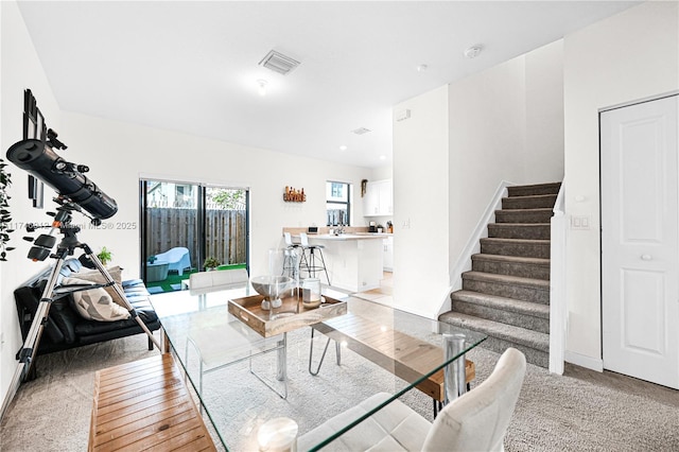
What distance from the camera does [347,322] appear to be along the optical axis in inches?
69.3

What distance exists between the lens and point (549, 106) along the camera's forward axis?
440 centimetres

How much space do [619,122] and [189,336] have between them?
3.30 m

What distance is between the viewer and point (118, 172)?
13.4 ft

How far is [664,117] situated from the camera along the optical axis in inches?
81.7

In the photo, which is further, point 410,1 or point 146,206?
point 146,206

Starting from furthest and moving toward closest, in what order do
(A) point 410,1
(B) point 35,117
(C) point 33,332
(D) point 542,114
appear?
(D) point 542,114, (B) point 35,117, (A) point 410,1, (C) point 33,332

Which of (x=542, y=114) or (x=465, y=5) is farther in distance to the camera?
(x=542, y=114)

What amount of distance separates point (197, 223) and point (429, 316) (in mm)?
3932

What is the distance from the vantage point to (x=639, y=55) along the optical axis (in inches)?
84.6

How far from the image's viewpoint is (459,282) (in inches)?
130

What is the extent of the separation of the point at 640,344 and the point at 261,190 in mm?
5198

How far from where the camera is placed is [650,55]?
2.10 meters

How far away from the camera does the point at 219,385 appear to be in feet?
3.91

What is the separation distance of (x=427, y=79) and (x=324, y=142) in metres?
2.48

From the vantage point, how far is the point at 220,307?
2.04m

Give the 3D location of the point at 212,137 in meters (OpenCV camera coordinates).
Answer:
(-2.08, -1.45, 4.84)

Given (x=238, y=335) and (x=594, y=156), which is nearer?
(x=238, y=335)

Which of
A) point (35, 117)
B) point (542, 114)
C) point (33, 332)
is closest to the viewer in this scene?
point (33, 332)

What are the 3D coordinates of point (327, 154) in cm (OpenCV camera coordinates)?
(-25, -147, 607)

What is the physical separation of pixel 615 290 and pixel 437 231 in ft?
5.02

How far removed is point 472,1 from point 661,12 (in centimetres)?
133

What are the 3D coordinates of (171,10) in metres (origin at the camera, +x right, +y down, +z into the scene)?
(-1.17, -1.51, 2.06)
